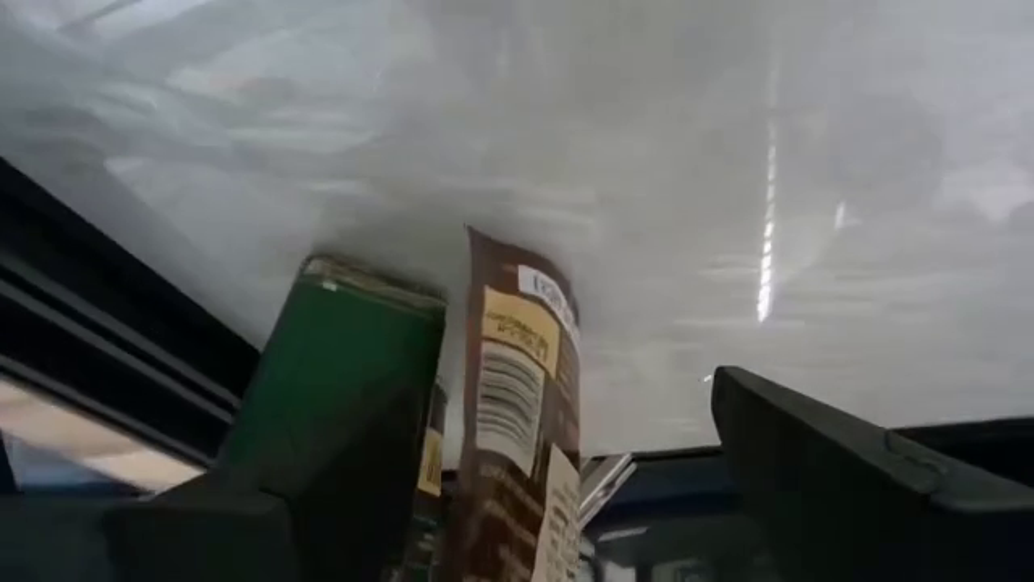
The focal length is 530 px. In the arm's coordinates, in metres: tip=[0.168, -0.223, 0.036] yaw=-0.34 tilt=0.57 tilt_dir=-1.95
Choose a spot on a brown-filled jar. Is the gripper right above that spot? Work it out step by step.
Brown-filled jar: pixel (517, 422)
Spot straight below the gripper: (564, 219)
Offset right in the image ≈ -0.011 m
Offset up in the image ≈ 0.000 m
Image right, in the arm's axes = (cos(yaw), sin(yaw)) = (cos(-0.34), sin(-0.34)) = (0.943, -0.333)
Image up, in the arm's axes = (-sin(yaw), cos(yaw)) = (0.333, 0.943)
Move = offset right × image right + offset up × image up = -0.011 × (0.943, -0.333) + 0.000 × (0.333, 0.943) = (-0.010, 0.004) m
Goal = tip + move = (0.168, -0.223) + (-0.010, 0.004) = (0.158, -0.219) m
Distance to move = √((-0.010)² + 0.004²) = 0.011 m
Lined up (within 0.02 m)? 0.011 < 0.02, so yes
